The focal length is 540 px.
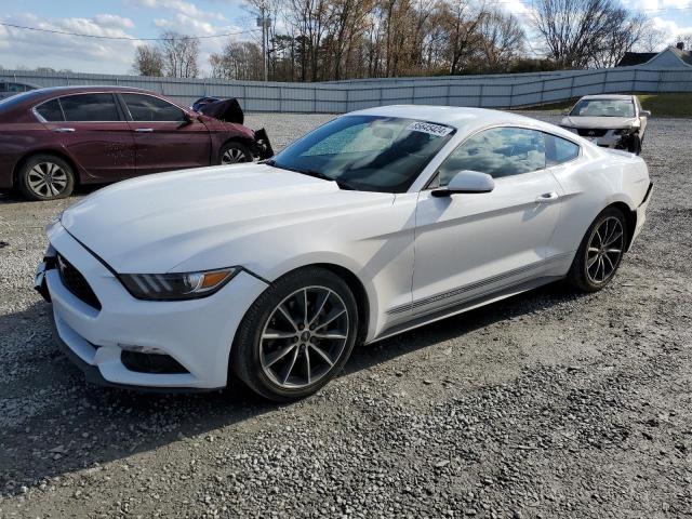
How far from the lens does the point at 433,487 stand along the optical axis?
241cm

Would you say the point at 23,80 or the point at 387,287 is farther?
the point at 23,80

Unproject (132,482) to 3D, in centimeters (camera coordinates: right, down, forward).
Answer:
(-94, 98, 238)

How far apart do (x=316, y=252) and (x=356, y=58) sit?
181ft

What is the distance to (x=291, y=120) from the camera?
2366 cm

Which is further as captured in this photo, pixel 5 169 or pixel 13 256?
pixel 5 169

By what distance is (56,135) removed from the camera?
7.50m

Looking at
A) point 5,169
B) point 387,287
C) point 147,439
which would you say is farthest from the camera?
point 5,169

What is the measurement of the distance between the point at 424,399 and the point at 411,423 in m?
0.26

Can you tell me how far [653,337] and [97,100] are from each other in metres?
7.63

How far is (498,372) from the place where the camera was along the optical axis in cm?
342

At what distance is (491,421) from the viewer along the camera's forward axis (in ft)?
9.54

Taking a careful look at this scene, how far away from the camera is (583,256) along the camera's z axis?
446cm

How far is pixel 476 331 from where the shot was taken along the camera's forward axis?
3.99 m

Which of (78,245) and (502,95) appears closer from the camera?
(78,245)

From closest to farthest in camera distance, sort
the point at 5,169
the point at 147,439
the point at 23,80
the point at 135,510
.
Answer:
the point at 135,510
the point at 147,439
the point at 5,169
the point at 23,80

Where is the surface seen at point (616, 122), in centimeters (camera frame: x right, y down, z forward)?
(622, -314, 1245)

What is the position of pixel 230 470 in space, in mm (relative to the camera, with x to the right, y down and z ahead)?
(-526, 966, 2477)

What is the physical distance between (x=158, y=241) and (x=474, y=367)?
81.7 inches

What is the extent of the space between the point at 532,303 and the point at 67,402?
350cm

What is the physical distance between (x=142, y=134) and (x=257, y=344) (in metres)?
6.41

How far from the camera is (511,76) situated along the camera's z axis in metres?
41.0

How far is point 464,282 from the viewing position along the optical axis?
11.7 feet
